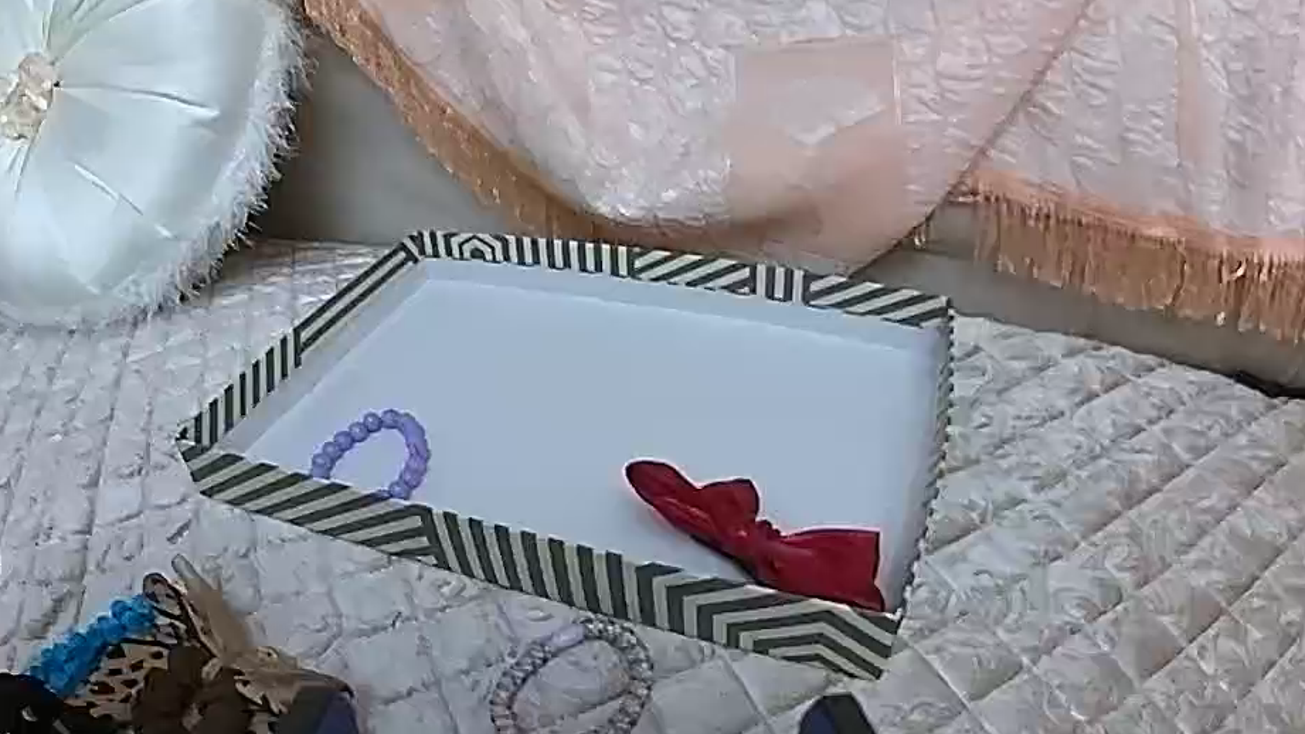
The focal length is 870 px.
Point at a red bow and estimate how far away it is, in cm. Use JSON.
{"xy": [832, 564], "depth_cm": 30.3}
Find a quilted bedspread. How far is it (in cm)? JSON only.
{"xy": [1210, 653], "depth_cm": 27.1}
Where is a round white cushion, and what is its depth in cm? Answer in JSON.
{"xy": [131, 58], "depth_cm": 50.1}
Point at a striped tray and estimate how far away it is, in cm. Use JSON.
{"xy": [659, 597], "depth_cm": 30.8}
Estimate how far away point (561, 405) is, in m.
0.431
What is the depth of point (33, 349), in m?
0.581
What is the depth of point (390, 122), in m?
0.608
